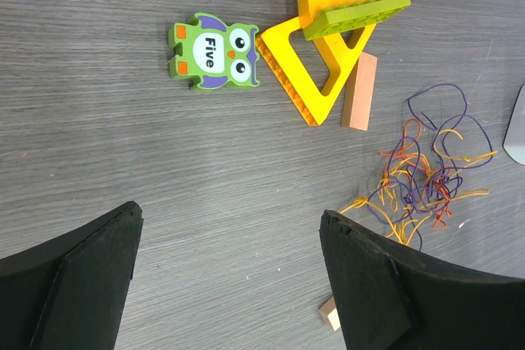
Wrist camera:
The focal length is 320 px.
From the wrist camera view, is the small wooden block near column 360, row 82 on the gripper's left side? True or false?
False.

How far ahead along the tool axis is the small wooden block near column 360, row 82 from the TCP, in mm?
Around 189 mm forward.

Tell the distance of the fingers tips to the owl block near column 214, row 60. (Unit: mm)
The fingertips are 137 mm from the owl block near column 214, row 60.

